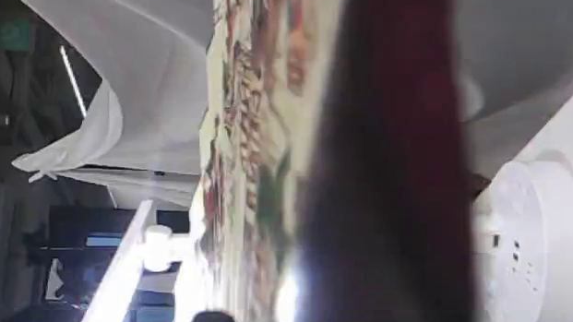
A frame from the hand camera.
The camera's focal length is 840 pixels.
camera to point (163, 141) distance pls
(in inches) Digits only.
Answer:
97
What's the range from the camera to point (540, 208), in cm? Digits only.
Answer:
60
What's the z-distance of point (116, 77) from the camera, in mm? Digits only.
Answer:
2144
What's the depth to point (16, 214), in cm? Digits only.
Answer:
562
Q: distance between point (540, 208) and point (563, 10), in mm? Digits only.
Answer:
1296
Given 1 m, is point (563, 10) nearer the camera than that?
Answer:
no
